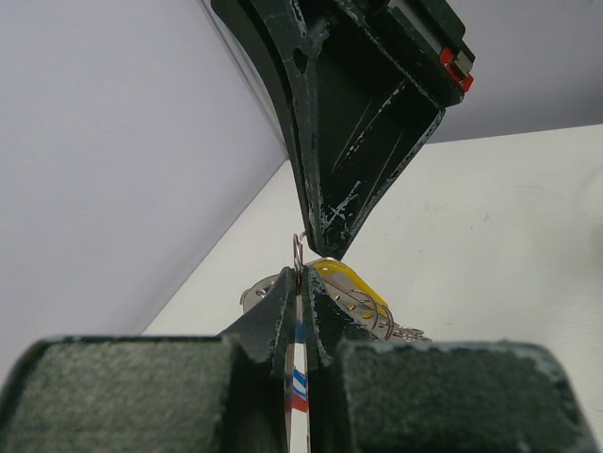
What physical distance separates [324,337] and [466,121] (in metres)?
0.731

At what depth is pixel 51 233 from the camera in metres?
0.607

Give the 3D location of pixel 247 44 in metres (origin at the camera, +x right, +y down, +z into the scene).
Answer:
(-0.024, -0.081, 0.162)

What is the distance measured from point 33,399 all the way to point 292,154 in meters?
0.141

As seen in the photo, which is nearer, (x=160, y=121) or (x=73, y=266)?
(x=73, y=266)

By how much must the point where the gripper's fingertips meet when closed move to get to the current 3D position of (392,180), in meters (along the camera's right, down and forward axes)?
(0.040, -0.040, 0.015)

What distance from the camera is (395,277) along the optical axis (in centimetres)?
51.0

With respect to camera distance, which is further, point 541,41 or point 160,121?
point 160,121

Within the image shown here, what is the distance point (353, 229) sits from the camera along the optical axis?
0.164m

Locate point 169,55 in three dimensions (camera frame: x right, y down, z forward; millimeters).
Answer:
(-271, -356, 747)

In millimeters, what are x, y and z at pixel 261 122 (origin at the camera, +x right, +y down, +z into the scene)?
(-103, -274, 939)

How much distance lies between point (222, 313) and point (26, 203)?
14.10 inches

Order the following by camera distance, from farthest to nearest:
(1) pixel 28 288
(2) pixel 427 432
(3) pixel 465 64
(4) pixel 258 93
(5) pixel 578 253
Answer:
(4) pixel 258 93 > (1) pixel 28 288 > (5) pixel 578 253 > (3) pixel 465 64 > (2) pixel 427 432

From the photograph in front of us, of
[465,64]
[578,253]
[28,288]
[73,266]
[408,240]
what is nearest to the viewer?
[465,64]

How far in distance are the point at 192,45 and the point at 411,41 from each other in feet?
2.540

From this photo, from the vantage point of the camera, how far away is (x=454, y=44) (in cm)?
14.5

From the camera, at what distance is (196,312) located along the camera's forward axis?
2.196 feet

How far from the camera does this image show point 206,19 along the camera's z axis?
0.809m

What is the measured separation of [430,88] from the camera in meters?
0.154

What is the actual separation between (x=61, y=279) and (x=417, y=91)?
669 mm

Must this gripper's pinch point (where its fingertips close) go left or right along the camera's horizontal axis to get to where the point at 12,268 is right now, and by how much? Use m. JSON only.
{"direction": "left", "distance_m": 0.452}

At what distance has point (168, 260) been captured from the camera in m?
0.763

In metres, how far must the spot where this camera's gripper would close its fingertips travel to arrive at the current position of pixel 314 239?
0.020

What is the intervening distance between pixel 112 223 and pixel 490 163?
666mm

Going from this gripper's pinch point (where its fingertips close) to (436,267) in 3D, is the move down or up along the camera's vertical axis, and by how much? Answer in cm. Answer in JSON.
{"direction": "down", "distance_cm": 3.1}

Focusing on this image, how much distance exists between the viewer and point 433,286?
47.0cm

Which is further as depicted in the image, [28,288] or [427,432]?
[28,288]
